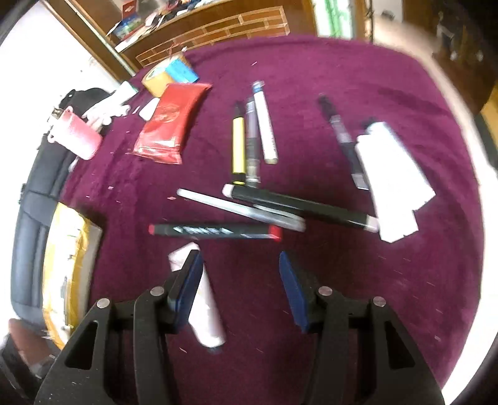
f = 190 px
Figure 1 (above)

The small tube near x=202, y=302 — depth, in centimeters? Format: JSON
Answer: {"answer_cm": 15.2}
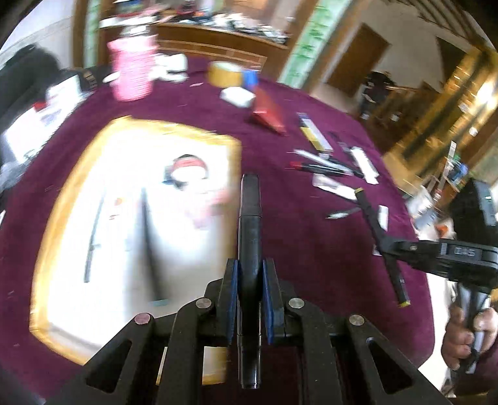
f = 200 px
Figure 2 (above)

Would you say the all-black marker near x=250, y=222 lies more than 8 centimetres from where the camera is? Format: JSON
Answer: {"answer": true}
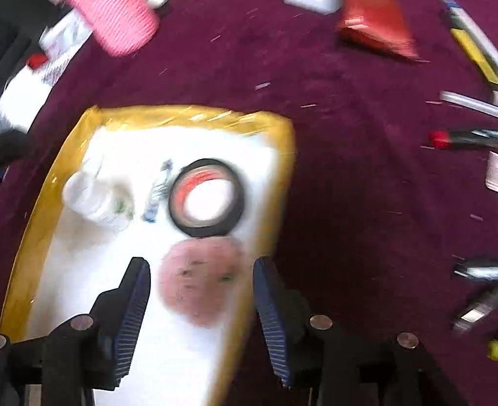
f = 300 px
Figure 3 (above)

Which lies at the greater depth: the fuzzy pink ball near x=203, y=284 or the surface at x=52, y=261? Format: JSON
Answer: {"answer": "surface at x=52, y=261"}
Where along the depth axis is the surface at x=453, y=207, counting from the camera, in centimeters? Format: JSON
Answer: {"answer_cm": 19.0}
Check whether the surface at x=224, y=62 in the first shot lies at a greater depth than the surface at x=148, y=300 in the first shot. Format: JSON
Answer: {"answer": true}
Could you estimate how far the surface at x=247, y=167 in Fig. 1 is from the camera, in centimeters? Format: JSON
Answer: {"answer_cm": 18.3}
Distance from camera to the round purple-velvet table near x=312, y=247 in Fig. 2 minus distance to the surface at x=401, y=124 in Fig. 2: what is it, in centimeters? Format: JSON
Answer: {"answer_cm": -212.8}
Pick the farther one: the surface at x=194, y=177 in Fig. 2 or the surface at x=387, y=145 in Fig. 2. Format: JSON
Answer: {"answer": "surface at x=387, y=145 in Fig. 2"}
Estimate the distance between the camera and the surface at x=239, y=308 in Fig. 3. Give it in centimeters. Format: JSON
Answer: {"answer_cm": 15.9}
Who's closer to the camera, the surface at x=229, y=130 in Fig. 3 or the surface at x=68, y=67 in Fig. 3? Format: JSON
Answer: {"answer": "surface at x=229, y=130 in Fig. 3"}
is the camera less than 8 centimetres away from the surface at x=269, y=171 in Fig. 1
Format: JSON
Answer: {"answer": false}
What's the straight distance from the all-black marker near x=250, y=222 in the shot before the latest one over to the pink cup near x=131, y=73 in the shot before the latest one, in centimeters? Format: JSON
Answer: {"answer_cm": 37.5}
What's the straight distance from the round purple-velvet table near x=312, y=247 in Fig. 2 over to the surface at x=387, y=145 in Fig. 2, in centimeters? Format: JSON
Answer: {"answer_cm": 288.3}
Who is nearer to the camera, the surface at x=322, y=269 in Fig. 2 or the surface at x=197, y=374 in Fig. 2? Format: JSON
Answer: {"answer": "surface at x=197, y=374 in Fig. 2"}
